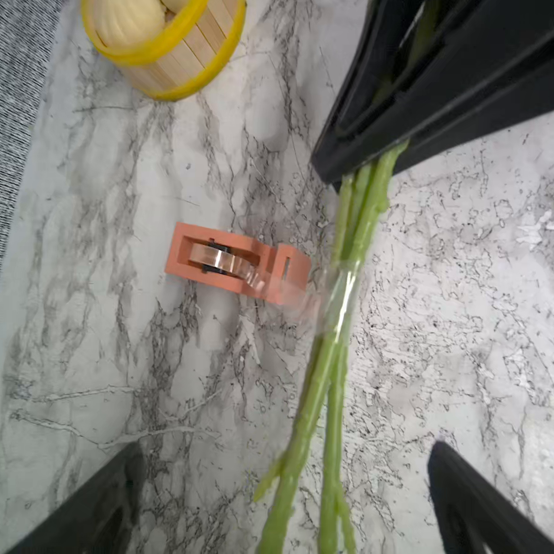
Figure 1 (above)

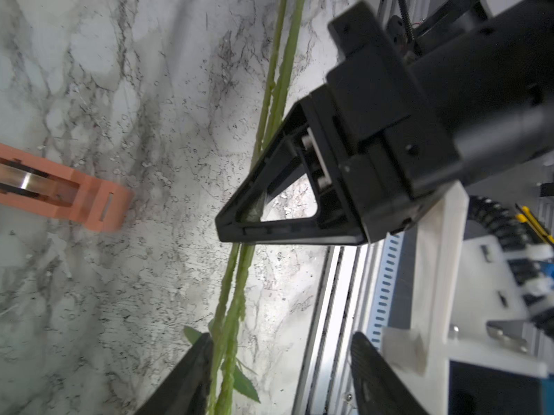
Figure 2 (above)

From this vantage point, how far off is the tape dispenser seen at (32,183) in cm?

18.7cm

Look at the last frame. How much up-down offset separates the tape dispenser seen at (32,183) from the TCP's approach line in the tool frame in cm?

up 2.3cm

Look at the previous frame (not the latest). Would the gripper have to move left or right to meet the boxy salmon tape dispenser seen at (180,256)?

left

